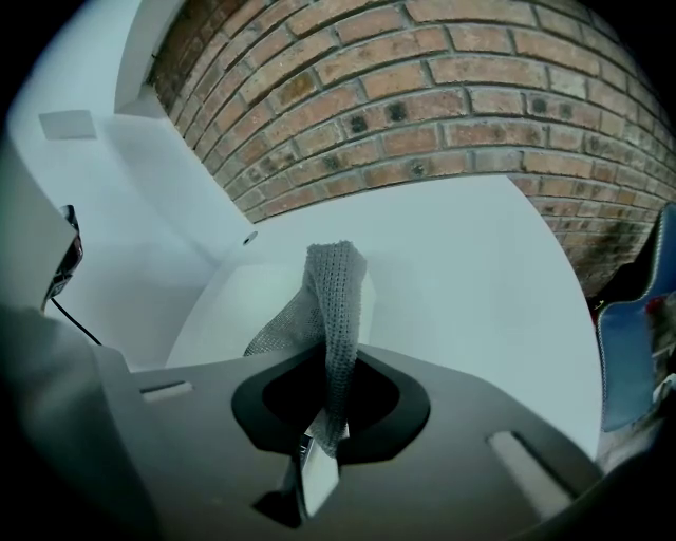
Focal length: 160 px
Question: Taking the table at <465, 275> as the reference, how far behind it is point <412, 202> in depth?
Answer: 120 millimetres

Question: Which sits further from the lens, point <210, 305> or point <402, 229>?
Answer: point <210, 305>

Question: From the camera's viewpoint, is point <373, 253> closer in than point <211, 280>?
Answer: yes

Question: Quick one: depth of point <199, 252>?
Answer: 451 millimetres

